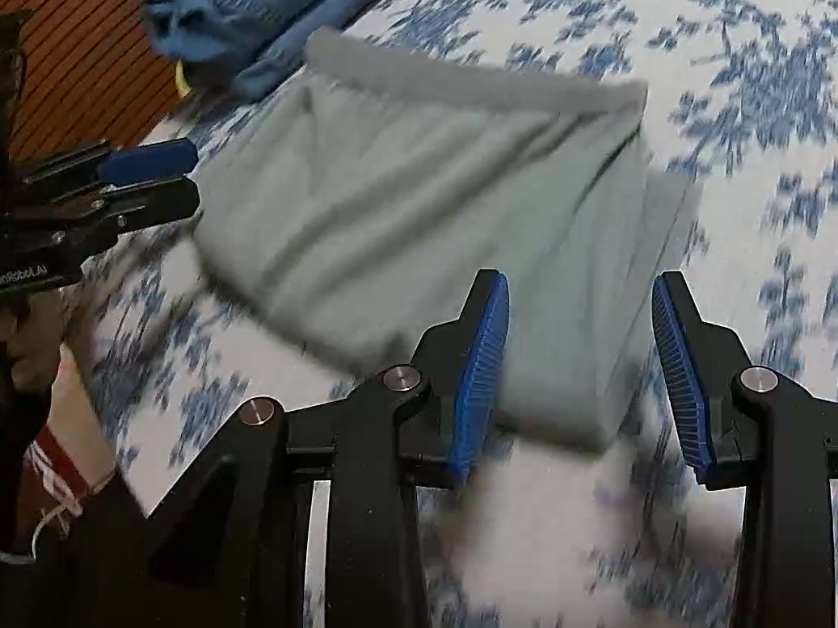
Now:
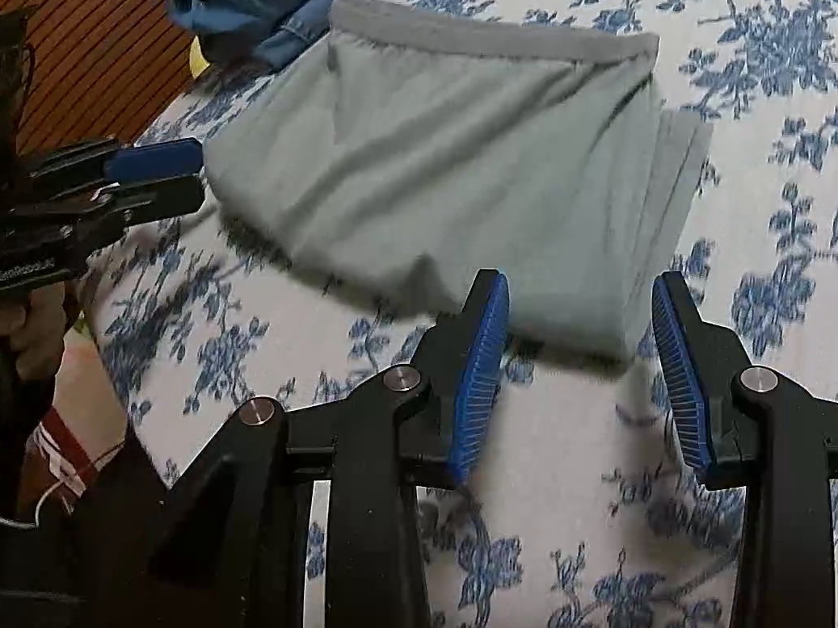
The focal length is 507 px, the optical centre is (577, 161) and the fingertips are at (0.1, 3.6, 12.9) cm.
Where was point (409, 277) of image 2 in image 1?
[384, 350]
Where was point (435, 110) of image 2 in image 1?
[413, 162]
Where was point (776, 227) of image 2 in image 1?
[766, 299]
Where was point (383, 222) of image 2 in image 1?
[358, 286]
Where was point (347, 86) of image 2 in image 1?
[322, 132]
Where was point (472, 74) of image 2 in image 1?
[452, 123]
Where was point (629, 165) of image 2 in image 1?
[613, 233]
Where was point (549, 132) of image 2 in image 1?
[533, 190]
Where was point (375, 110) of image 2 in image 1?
[350, 161]
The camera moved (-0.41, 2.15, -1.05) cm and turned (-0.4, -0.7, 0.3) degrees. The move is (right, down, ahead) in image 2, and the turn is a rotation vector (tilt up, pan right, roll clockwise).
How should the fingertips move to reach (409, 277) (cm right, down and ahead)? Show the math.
Match in image 1: (384, 350)
Lens distortion: too large to triangulate
Estimated depth ≈ 16.0 cm
Right of the camera ≈ -5.6 cm
Down from the camera ≈ 3.9 cm
Offset = (right, down, depth) - fingertips = (-5.6, 3.9, 16.0) - (0.1, 3.6, 12.9) = (-5.7, 0.3, 3.1) cm
Between the fingers? no
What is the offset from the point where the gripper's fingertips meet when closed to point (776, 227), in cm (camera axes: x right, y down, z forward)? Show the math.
Match in image 1: (766, 299)
Lens distortion: too large to triangulate
Estimated depth ≈ 16.8 cm
Right of the camera ≈ 7.0 cm
Down from the camera ≈ 2.3 cm
Offset = (right, down, depth) - fingertips = (7.0, 2.3, 16.8) - (0.1, 3.6, 12.9) = (6.9, -1.3, 3.9) cm
Between the fingers? no
